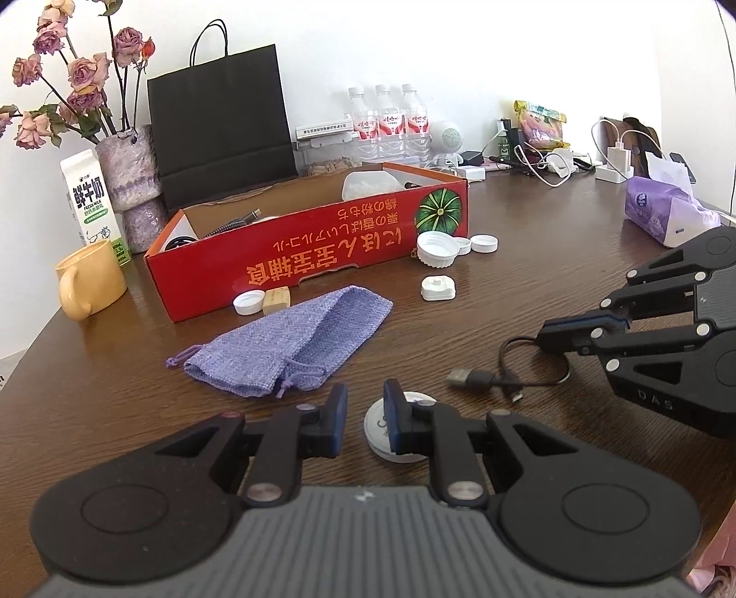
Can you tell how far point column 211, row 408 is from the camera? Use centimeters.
19.5 cm
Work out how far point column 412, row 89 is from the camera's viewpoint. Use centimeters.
65.6 cm
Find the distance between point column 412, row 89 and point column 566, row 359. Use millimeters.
700 mm
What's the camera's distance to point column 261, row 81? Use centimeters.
49.7 cm
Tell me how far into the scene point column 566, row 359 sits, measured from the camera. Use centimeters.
19.2 cm
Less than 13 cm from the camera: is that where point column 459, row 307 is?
no
